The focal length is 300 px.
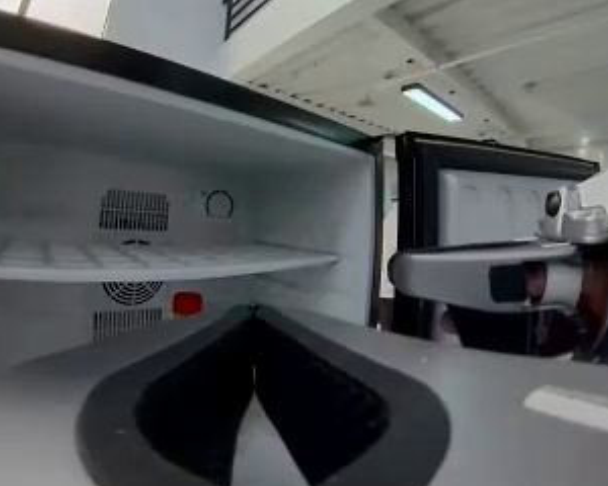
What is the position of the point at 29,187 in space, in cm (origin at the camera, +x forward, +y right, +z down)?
(24.5, -28.9, -4.2)

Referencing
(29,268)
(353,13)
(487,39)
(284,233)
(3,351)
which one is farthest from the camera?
(487,39)

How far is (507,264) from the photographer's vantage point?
0.15m

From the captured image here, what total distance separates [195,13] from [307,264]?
363.8cm

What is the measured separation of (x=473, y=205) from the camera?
1.124ft

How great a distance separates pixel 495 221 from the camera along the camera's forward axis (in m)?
0.36

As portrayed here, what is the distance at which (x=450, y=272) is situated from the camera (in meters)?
0.17

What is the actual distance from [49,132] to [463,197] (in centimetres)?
43.1

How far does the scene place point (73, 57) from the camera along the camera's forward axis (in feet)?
0.36

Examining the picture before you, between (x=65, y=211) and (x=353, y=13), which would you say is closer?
(x=65, y=211)

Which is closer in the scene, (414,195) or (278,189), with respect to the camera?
(414,195)

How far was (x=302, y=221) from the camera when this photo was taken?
40.0 centimetres

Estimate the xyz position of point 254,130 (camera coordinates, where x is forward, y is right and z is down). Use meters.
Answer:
(0.215, -0.036, -0.083)

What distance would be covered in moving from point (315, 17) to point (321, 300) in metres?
2.11

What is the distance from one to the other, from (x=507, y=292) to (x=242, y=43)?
3082mm

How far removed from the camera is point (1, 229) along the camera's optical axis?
9.08 inches

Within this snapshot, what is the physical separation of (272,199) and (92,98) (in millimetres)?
310

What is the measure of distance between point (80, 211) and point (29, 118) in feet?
0.50

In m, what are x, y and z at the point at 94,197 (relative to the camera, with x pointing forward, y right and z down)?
(0.302, -0.241, -0.042)

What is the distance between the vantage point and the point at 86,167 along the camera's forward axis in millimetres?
287

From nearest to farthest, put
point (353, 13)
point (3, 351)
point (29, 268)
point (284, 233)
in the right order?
1. point (29, 268)
2. point (3, 351)
3. point (284, 233)
4. point (353, 13)

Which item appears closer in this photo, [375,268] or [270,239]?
[375,268]

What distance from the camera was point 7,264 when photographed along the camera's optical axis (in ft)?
0.46
